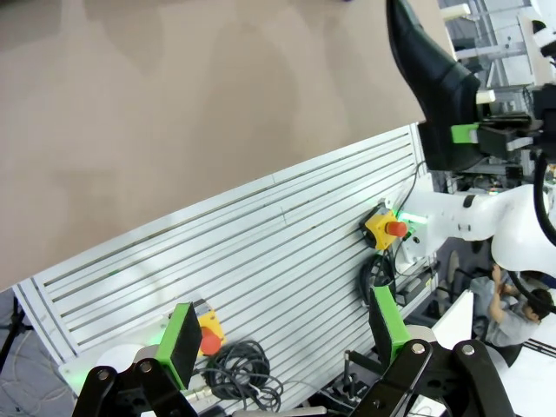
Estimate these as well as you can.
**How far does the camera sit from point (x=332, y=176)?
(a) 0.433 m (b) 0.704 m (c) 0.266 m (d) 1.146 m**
b

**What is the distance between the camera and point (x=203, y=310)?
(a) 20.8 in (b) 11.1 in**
a

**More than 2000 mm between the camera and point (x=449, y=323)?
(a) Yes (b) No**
b

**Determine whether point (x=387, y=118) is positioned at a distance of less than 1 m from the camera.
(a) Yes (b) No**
a

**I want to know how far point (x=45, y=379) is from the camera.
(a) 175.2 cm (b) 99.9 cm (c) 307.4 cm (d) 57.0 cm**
b

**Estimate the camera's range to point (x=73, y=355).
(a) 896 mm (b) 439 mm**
b

